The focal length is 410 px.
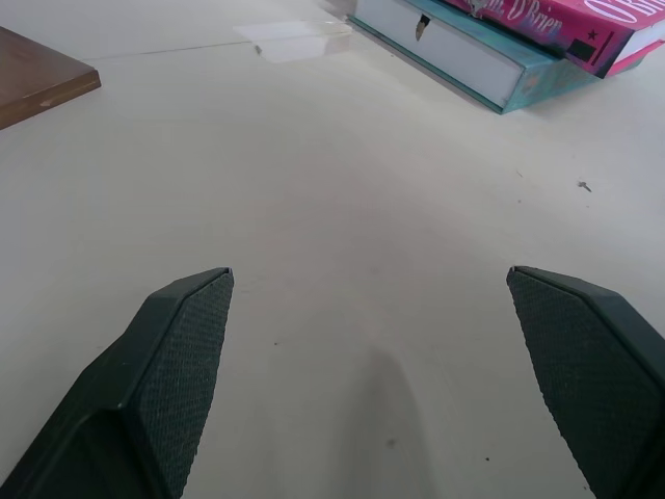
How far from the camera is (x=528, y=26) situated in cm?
26.0

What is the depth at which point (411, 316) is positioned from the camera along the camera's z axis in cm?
13.5

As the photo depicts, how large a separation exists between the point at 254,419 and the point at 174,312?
42 millimetres

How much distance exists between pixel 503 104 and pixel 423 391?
0.212m

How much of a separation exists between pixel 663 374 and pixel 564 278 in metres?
0.031

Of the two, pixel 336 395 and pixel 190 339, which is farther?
pixel 336 395

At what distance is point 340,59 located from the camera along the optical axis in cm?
26.6

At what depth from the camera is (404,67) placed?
27.6cm

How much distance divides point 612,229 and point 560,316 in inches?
5.80

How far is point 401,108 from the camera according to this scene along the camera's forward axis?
23.8 centimetres

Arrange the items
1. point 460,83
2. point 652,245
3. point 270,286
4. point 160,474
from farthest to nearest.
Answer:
point 460,83
point 652,245
point 270,286
point 160,474

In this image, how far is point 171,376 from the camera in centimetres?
6.7

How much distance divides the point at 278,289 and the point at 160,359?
0.223 feet

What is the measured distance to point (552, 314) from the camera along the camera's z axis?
0.272 feet

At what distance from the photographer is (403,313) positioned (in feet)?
0.443

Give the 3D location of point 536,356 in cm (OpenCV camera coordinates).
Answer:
(4.5, 2.3, 8.9)

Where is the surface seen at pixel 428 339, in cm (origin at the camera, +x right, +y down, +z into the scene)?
(3.1, 2.8, 13.0)

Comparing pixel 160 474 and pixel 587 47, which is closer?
pixel 160 474

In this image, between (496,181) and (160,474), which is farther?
(496,181)

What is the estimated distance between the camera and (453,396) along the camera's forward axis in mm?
118

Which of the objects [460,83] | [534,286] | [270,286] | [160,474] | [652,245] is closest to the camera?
[160,474]

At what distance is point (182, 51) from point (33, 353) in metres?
0.197

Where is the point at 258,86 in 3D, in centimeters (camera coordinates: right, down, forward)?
(-4.1, -9.0, 22.4)
